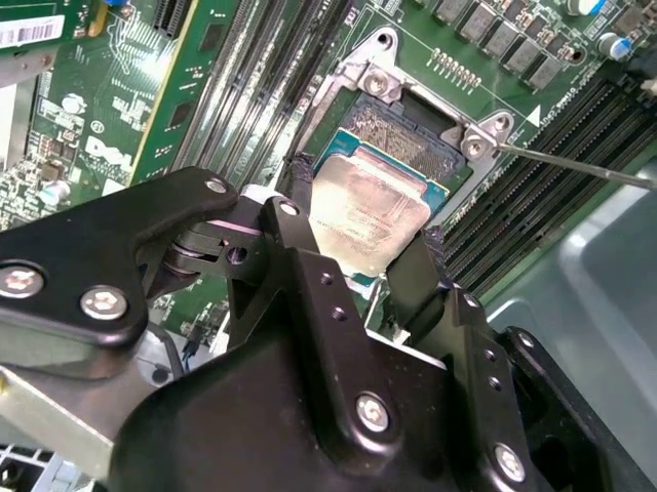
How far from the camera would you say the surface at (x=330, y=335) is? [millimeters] It's about 71 mm away.
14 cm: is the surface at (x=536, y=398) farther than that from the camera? Nope
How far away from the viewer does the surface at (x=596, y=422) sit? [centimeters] I'd estimate 9.2 cm.
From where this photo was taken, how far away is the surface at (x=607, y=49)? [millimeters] Around 137 mm.
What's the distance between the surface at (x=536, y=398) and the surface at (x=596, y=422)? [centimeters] ~1.3 cm
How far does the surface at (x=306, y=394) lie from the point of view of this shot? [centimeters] The depth is 6.7 cm.
